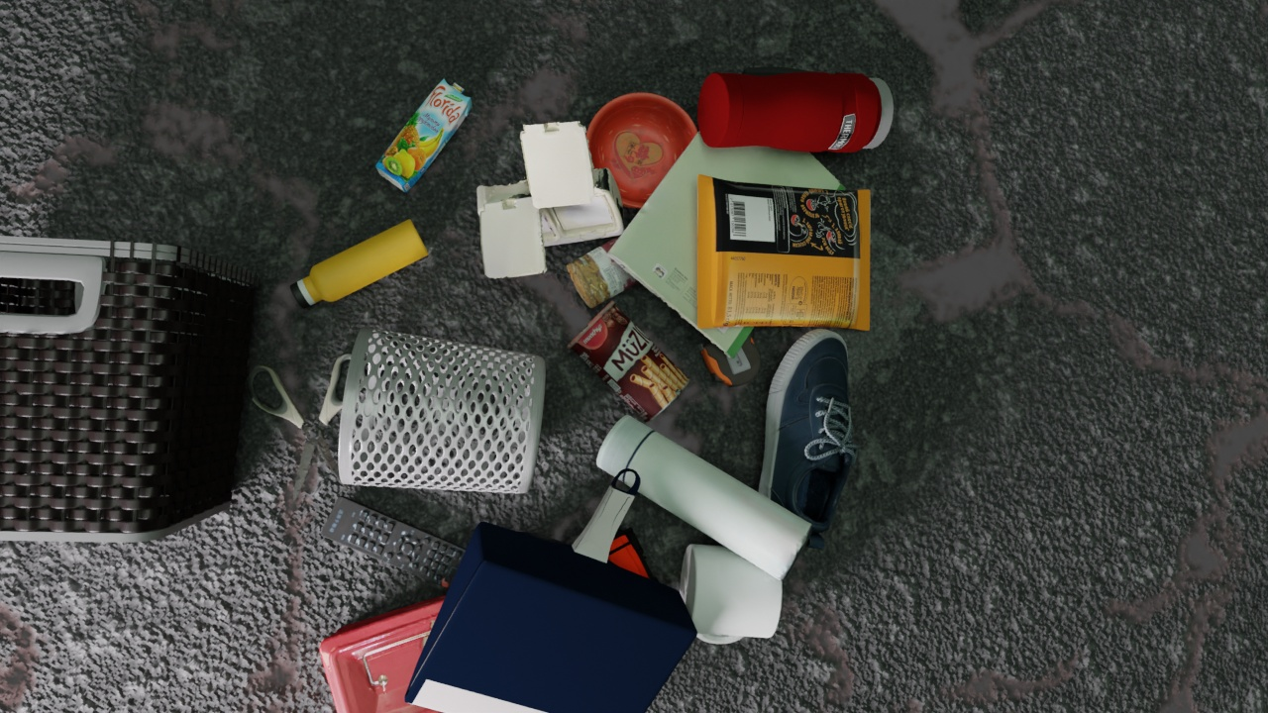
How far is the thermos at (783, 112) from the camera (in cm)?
98.6
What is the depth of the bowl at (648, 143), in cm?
101.1
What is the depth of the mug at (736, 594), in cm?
97.1
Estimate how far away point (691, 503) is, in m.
0.911
